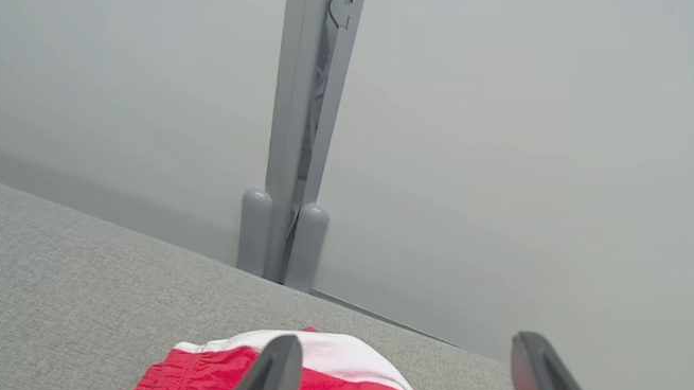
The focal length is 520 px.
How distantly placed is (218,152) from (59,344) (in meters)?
0.369

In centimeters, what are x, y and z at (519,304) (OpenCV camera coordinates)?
(23.7, 14.8, 68.5)

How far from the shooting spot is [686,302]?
60.5 centimetres

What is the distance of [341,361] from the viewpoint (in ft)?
0.951

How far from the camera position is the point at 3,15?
0.642 m

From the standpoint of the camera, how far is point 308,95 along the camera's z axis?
60.7cm

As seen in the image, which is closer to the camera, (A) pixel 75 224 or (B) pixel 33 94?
(A) pixel 75 224

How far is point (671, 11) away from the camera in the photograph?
0.465 meters

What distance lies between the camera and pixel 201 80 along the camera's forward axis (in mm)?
622

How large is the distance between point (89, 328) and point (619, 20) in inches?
19.64

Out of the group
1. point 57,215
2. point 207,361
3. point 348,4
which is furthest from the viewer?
point 348,4

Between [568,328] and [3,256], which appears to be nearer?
[3,256]

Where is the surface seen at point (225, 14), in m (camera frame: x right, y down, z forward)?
(-0.120, -0.175, 0.577)

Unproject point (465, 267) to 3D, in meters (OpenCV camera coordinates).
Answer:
(0.157, 0.095, 0.678)

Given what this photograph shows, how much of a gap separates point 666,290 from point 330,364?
52.0cm

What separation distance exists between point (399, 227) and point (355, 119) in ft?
0.491

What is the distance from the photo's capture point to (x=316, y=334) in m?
0.302

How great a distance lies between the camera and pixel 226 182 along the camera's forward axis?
27.28 inches

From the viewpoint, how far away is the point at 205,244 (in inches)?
29.95

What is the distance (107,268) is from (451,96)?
366 mm

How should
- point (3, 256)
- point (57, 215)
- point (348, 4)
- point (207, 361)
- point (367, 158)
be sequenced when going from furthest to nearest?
point (367, 158), point (348, 4), point (57, 215), point (3, 256), point (207, 361)

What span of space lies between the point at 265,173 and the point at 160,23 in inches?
7.38
